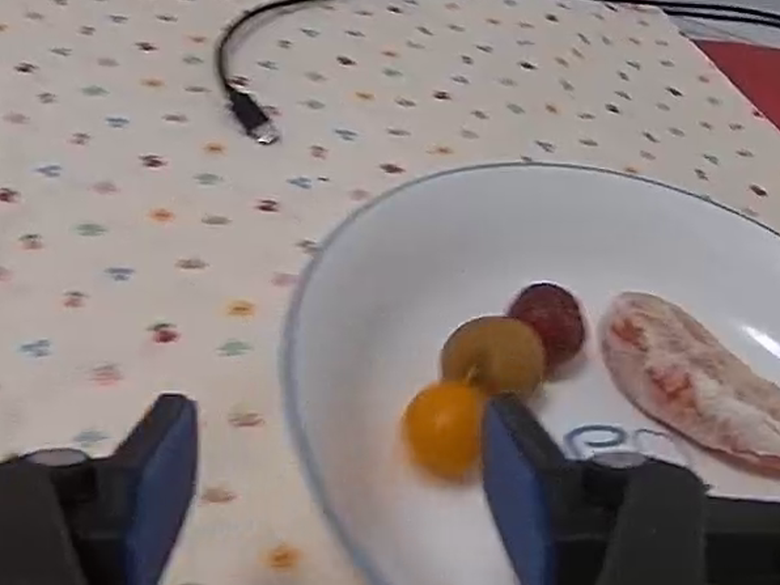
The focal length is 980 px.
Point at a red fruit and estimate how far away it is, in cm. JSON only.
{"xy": [546, 306], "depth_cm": 26.8}
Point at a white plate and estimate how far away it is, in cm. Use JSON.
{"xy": [444, 248], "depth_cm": 28.2}
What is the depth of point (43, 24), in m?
0.403
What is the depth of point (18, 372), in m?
0.245
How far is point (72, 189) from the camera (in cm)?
31.4
